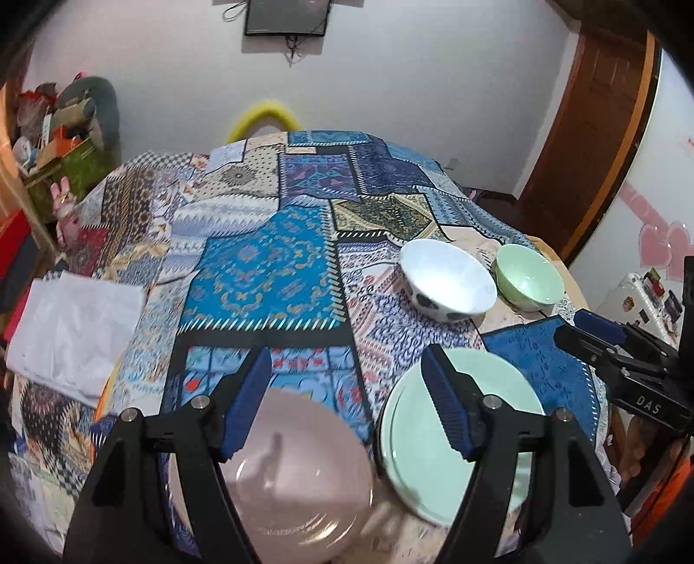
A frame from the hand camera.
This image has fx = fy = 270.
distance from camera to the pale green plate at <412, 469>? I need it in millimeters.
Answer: around 181 millimeters
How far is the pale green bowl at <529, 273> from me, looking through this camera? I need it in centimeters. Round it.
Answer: around 41 centimeters
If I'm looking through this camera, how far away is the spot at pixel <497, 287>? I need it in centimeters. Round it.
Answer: around 40 centimeters
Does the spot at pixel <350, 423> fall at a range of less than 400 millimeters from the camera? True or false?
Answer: true
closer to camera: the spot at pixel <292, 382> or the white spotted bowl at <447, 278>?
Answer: the spot at pixel <292, 382>
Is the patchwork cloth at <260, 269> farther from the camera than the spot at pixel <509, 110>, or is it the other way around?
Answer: the spot at pixel <509, 110>
